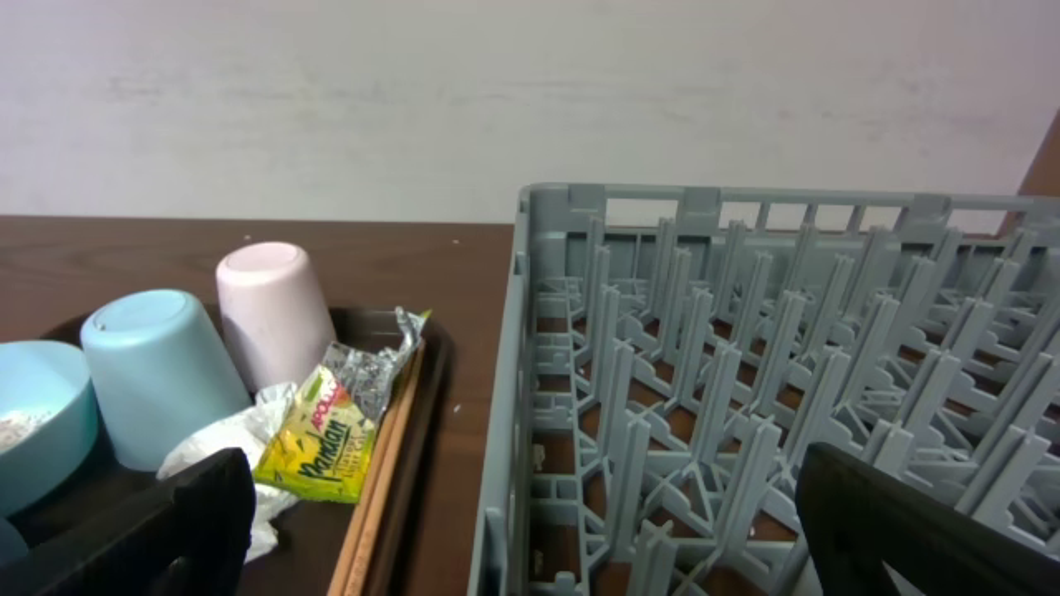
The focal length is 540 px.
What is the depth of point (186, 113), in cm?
55.9
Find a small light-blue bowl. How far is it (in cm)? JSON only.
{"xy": [45, 386], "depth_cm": 33.5}
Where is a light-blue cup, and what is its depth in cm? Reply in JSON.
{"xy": [168, 383], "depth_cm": 28.4}
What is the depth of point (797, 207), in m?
0.471
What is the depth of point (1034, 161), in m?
0.569
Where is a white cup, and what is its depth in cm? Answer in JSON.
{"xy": [270, 297], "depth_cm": 32.9}
